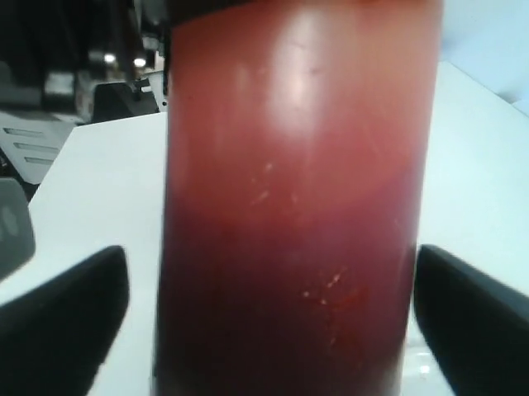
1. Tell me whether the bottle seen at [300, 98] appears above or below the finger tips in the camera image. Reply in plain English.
In the camera image, the bottle seen at [300, 98] is above the finger tips.
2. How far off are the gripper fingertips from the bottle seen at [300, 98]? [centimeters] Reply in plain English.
The Euclidean distance from the gripper fingertips to the bottle seen at [300, 98] is 6.3 centimeters.
